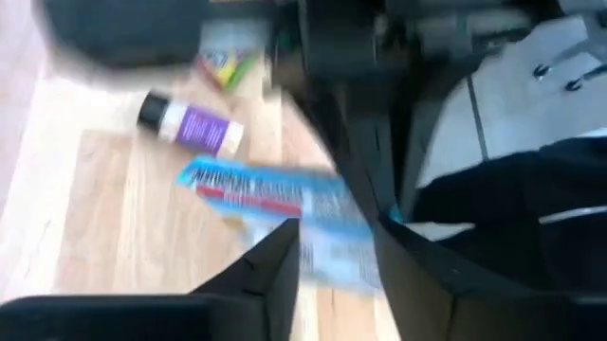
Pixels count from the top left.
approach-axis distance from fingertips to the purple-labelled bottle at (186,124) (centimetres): 24.3
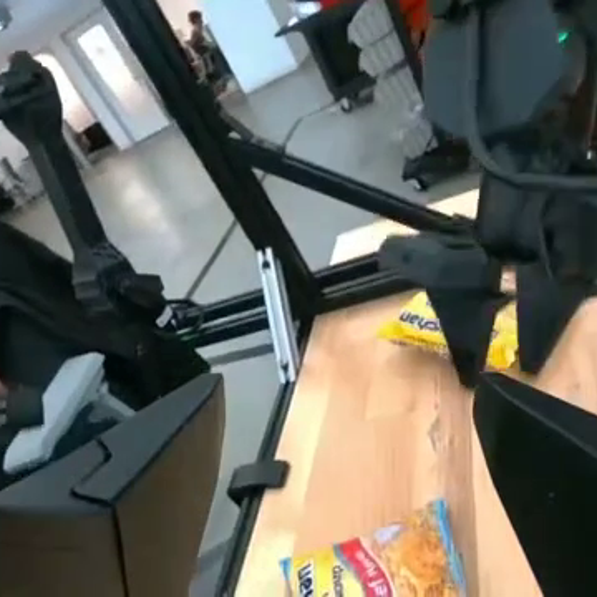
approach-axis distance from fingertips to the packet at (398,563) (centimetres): 15.0
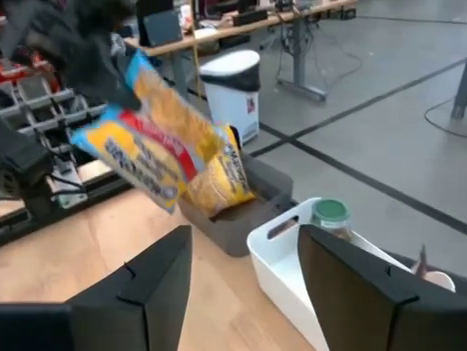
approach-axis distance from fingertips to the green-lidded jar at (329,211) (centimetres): 25.4
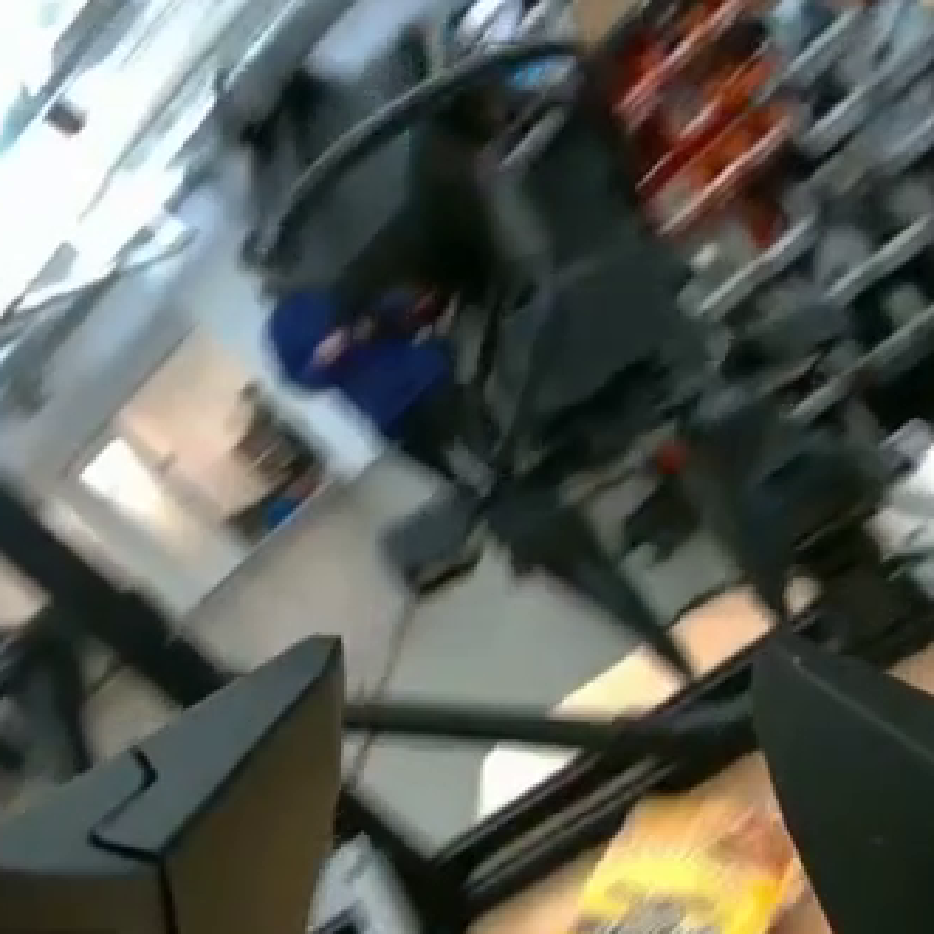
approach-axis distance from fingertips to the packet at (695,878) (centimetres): 27.8
